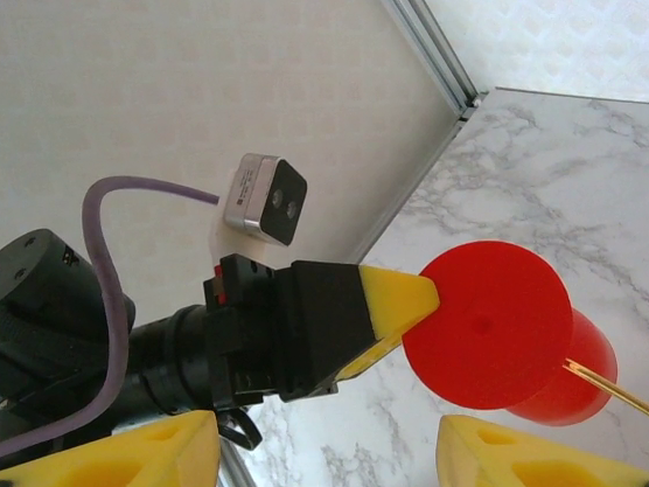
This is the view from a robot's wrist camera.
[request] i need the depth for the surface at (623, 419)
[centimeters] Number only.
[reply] 40.9
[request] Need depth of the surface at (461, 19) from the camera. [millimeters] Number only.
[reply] 665
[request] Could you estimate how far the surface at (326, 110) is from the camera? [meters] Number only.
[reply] 0.705
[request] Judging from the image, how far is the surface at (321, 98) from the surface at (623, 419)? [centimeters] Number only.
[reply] 54.9
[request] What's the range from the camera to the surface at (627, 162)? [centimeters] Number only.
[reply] 53.8
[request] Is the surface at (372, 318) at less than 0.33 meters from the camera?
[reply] Yes.
